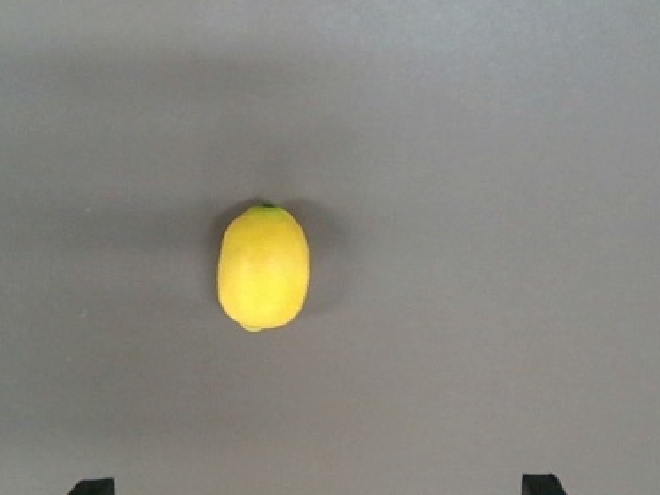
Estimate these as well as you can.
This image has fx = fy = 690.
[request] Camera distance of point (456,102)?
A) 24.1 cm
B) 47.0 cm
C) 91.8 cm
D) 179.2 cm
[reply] B
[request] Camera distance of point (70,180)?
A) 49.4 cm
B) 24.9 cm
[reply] A
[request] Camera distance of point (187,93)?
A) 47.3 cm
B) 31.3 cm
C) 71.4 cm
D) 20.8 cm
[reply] A
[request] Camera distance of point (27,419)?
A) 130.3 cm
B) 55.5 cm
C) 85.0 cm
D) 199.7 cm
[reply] B
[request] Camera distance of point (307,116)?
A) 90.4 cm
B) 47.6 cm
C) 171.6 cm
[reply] B
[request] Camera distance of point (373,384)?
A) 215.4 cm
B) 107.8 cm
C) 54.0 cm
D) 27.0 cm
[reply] C
